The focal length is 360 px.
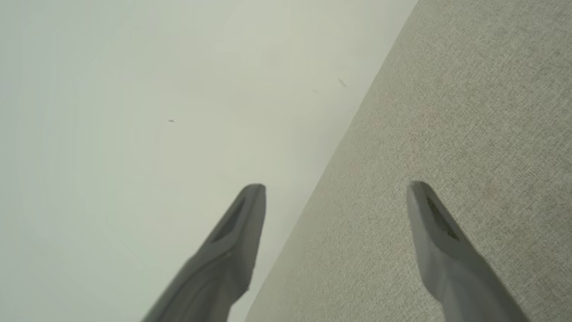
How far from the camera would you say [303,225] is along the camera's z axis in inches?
18.95

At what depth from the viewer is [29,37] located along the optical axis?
61.6cm

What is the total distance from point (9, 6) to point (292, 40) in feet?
1.363

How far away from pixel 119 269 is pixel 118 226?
146mm

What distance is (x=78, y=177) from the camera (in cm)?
76.4

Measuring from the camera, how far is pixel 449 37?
26.3cm

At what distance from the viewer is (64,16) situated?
0.596m

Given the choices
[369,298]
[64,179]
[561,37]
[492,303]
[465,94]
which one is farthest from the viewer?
[64,179]

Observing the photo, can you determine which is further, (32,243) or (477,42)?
(32,243)

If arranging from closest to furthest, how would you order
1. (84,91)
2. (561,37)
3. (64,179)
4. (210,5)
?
(561,37)
(210,5)
(84,91)
(64,179)

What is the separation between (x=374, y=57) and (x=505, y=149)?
445mm

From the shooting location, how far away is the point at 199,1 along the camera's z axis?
0.571m

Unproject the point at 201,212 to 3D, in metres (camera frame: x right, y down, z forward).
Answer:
(-0.176, 0.112, 0.790)

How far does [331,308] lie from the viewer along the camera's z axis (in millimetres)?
302

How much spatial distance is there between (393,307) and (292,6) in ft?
1.574

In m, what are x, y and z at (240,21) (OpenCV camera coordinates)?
(-0.066, -0.216, 0.579)

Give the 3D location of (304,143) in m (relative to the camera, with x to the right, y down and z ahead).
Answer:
(0.037, -0.033, 0.678)

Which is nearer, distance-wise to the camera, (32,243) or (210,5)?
(210,5)

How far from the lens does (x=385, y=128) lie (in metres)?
0.322

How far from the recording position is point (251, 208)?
0.337 feet

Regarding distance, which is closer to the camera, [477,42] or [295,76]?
[477,42]

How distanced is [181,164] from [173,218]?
0.479 feet

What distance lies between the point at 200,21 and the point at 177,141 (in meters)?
0.225
